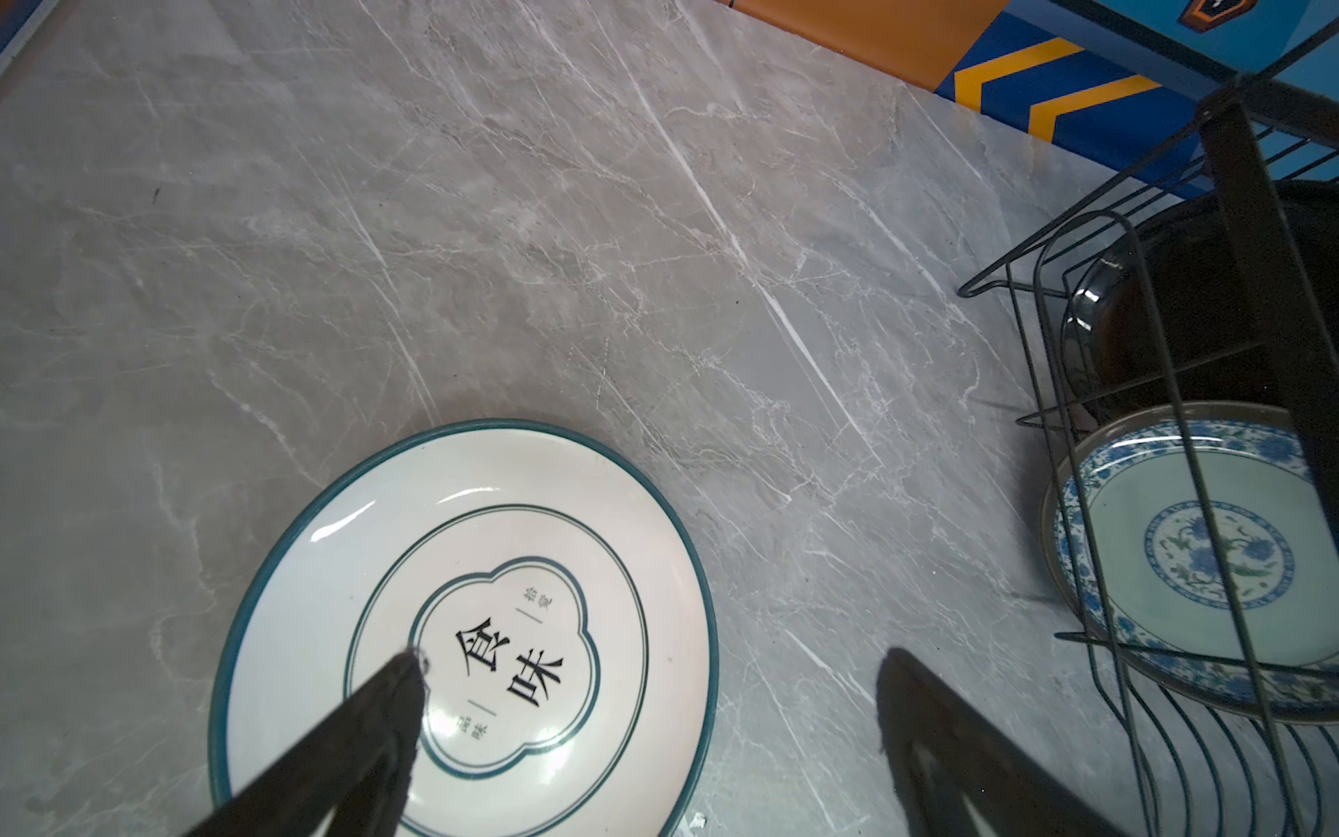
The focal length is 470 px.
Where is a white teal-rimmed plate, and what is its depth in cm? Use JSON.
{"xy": [495, 547], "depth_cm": 20.2}
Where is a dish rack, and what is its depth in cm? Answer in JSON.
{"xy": [1206, 762], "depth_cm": 29.1}
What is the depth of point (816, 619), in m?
0.258
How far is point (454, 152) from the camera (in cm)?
28.2
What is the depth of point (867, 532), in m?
0.279
